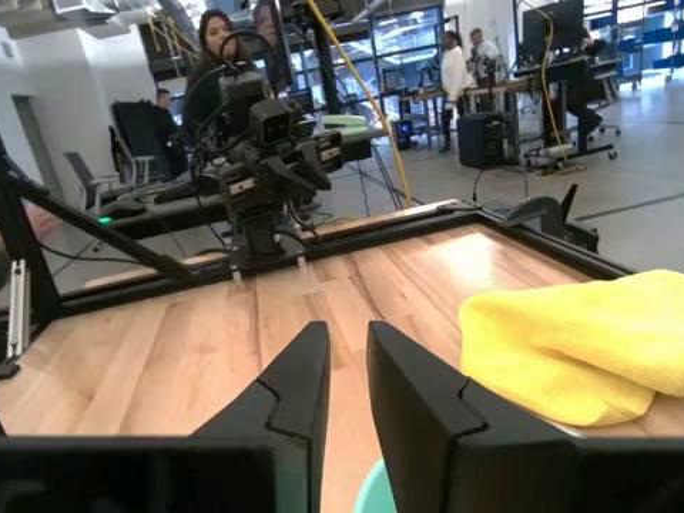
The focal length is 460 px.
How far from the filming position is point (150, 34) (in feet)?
16.738

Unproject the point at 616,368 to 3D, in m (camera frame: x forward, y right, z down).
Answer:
(0.357, 0.204, 0.084)

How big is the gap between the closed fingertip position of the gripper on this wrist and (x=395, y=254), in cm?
66.6

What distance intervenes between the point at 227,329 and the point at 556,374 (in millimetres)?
383

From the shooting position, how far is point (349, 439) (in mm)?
372

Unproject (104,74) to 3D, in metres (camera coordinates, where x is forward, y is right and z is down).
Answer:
(5.063, -2.686, -2.055)

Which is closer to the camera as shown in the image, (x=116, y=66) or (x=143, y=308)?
(x=143, y=308)

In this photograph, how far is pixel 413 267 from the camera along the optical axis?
70.1 centimetres

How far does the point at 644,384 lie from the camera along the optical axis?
1.142ft

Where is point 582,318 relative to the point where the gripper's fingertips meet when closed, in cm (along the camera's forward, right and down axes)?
(27.6, 19.0, 3.1)

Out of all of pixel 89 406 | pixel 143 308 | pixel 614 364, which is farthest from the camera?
pixel 143 308

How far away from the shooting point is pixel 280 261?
77.5 cm

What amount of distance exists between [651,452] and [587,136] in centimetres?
568.3

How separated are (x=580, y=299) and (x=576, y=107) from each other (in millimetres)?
5136

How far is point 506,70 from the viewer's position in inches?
192.41

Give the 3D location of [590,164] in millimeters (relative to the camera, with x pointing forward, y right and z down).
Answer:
(5094, 2639, -978)

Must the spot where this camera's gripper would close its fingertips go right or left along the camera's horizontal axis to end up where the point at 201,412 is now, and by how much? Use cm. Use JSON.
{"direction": "left", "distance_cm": 13.7}

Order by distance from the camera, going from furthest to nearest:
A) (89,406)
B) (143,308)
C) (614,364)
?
(143,308), (89,406), (614,364)

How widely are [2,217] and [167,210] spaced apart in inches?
21.19

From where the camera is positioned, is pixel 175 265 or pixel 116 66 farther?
pixel 116 66

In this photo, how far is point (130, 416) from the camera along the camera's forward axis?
1.438 ft

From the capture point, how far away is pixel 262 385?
7.2 centimetres

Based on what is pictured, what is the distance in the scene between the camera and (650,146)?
5.315 metres

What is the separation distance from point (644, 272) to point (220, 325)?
0.476m

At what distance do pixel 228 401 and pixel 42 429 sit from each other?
0.624 feet

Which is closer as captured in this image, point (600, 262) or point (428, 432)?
point (428, 432)

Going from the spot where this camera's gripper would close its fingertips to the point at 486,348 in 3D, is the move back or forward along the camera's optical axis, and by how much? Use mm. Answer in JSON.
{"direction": "forward", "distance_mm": 309}
